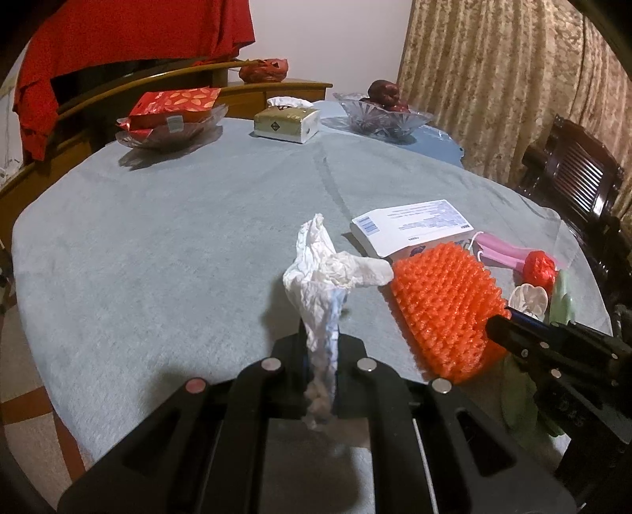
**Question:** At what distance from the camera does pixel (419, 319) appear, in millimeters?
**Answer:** Approx. 159 millimeters.

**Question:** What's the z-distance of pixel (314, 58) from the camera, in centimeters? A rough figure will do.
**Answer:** Approx. 132 centimeters.

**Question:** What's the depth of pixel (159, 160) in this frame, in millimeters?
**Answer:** Approx. 370 millimeters.

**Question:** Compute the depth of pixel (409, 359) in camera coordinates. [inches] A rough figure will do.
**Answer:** Approx. 6 inches.

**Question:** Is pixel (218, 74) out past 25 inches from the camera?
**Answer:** Yep.

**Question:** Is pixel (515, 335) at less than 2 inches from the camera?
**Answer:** Nope.

